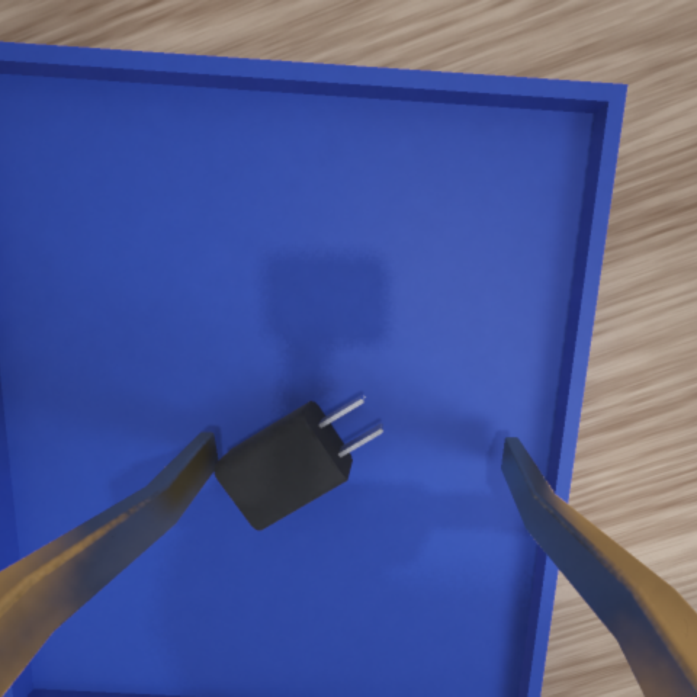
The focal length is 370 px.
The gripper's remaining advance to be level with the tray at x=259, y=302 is 17 millimetres.
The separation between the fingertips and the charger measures 26 millimetres.
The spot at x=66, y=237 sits 131 millimetres from the gripper's fingertips.
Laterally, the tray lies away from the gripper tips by 37 millimetres to the left.
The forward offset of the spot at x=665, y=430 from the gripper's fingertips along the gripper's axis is 11 millimetres.
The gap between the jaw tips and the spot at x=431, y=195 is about 96 millimetres.
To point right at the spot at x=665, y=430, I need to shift 121 millimetres to the right and 2 millimetres up.
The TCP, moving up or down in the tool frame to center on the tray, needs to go 52 millimetres up.
